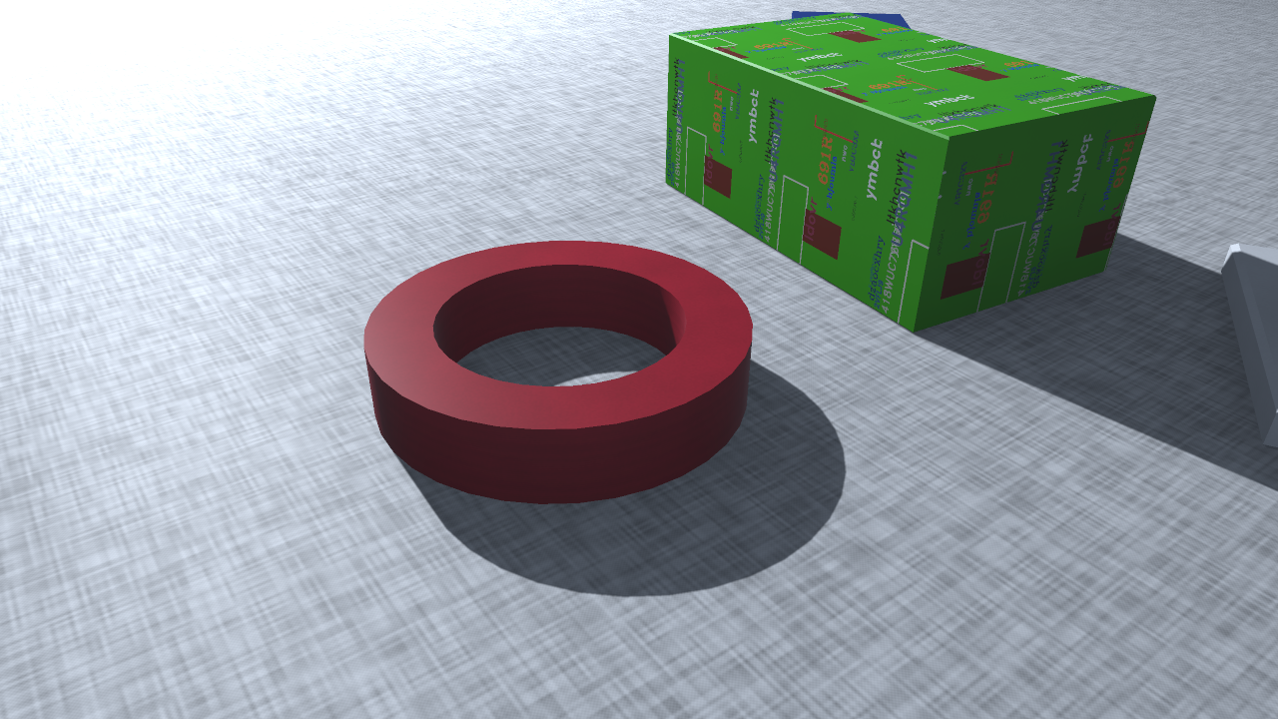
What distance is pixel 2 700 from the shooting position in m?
0.192

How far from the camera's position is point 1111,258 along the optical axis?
38.3 cm

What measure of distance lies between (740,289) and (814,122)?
2.62 inches

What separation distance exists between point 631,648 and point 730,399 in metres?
0.082

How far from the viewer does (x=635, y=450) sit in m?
0.244

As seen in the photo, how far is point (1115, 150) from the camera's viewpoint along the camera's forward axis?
0.337 m

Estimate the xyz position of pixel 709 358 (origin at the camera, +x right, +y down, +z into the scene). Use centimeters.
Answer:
(2.0, 0.0, 26.5)

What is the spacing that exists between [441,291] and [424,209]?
5.26 inches

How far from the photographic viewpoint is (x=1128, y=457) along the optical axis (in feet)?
0.875

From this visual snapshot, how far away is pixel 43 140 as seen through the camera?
49.6 cm

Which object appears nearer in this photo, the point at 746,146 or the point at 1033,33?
the point at 746,146

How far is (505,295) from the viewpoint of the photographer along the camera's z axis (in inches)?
12.40

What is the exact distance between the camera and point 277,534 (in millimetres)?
236

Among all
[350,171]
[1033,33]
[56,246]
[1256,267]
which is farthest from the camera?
[1033,33]

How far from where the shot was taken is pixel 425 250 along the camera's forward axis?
38.2 cm

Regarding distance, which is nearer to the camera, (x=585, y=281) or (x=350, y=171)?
(x=585, y=281)

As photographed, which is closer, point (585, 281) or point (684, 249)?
point (585, 281)

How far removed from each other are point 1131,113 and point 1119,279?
2.62 inches

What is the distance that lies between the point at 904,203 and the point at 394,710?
0.732ft

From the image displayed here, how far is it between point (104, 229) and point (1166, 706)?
0.412m

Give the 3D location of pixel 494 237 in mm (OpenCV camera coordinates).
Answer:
(-61, -51, 394)

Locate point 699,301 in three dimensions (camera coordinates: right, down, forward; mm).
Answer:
(19, -18, 294)

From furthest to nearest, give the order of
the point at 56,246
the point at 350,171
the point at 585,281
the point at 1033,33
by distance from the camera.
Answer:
the point at 1033,33
the point at 350,171
the point at 56,246
the point at 585,281
